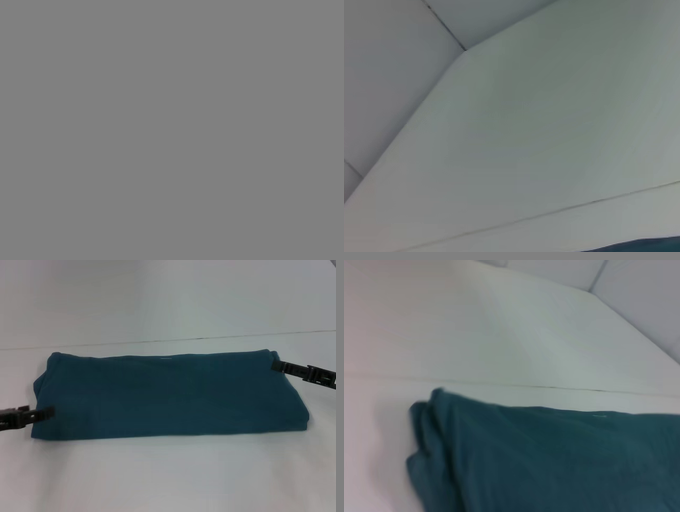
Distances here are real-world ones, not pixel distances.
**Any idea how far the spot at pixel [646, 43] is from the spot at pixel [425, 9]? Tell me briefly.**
I get 70.7 cm.

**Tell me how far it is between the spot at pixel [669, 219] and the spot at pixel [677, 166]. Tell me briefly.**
About 5.8 cm apart.

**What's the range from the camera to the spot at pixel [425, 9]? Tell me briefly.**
It's roughly 128.8 cm from the lens.

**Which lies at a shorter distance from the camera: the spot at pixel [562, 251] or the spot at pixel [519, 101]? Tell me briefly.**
The spot at pixel [562, 251] is closer to the camera.

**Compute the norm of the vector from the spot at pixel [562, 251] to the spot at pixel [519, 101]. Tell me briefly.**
Estimated: 37.1 cm.

